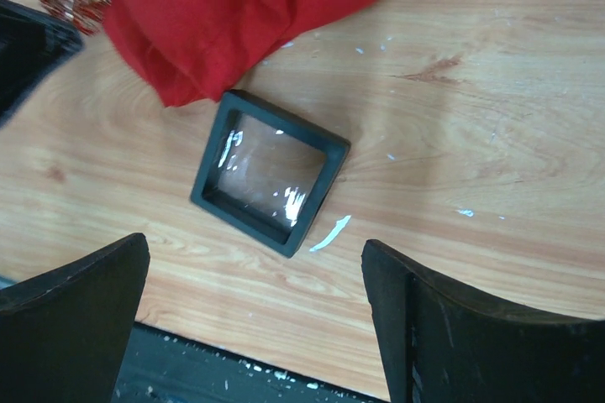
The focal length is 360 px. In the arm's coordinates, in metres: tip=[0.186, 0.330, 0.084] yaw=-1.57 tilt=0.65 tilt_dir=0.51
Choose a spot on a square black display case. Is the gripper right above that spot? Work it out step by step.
Square black display case: pixel (275, 157)
Where the gripper would land: (299, 196)
Gap right in the image: about -0.015 m
Gap up in the image: about 0.022 m
Image right, in the arm's axes = (cos(yaw), sin(yaw)) = (cos(-1.57), sin(-1.57)) = (0.001, -1.000)
Image up, in the arm's axes = (-sin(yaw), cos(yaw)) = (1.000, 0.001)
Move = gap right * image right + gap up * image up = -0.015 * (0.001, -1.000) + 0.022 * (1.000, 0.001) = (0.022, 0.015) m
New position = tip + move = (0.186, 0.330) + (0.022, 0.015) = (0.208, 0.345) m
Distance to move = sqrt(0.022^2 + 0.015^2) = 0.027 m
Lined up (within 0.02 m)? 0.027 >= 0.02, so no
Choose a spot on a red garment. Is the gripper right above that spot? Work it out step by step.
Red garment: pixel (191, 42)
Where the gripper would land: (299, 196)
Gap right in the image: about -0.042 m
Gap up in the image: about 0.081 m
Image right, in the arm's axes = (cos(yaw), sin(yaw)) = (cos(-1.57), sin(-1.57)) = (0.001, -1.000)
Image up, in the arm's axes = (-sin(yaw), cos(yaw)) = (1.000, 0.001)
Move = gap right * image right + gap up * image up = -0.042 * (0.001, -1.000) + 0.081 * (1.000, 0.001) = (0.081, 0.042) m
New position = tip + move = (0.186, 0.330) + (0.081, 0.042) = (0.267, 0.372) m
Distance to move = sqrt(0.081^2 + 0.042^2) = 0.091 m
Lined up (within 0.02 m)? 0.091 >= 0.02, so no
